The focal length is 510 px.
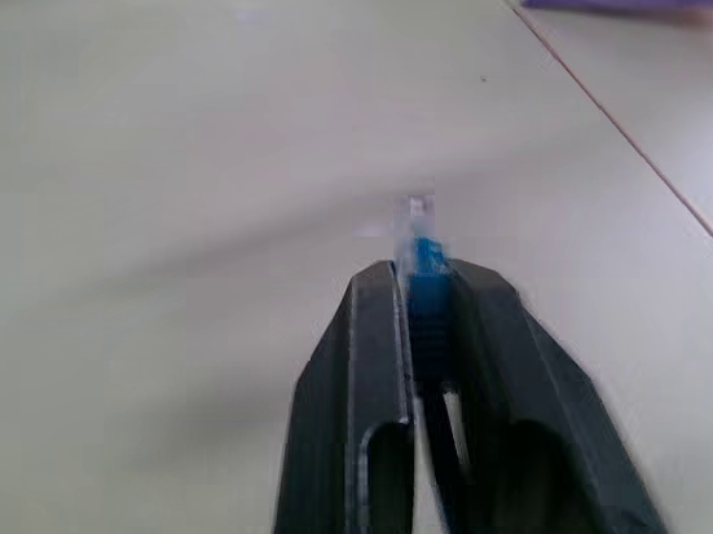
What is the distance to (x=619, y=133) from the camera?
20.2 cm

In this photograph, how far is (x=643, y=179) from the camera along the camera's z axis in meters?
0.192

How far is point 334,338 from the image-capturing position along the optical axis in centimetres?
7.1

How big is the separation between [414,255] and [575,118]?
14.3 cm

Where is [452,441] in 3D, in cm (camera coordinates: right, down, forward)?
(1.4, 2.5, 7.4)

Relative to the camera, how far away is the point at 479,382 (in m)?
0.067

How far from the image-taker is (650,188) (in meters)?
0.190

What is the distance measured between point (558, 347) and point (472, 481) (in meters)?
0.021

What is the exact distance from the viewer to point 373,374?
0.212 feet

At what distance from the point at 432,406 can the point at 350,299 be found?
0.020 meters

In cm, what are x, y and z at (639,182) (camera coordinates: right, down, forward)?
(10.5, -3.1, 19.0)

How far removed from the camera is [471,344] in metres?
0.071

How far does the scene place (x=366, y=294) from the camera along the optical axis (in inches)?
3.09

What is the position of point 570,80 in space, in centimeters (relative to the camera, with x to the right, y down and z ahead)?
(9.0, -7.8, 21.3)

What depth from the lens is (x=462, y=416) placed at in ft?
0.236
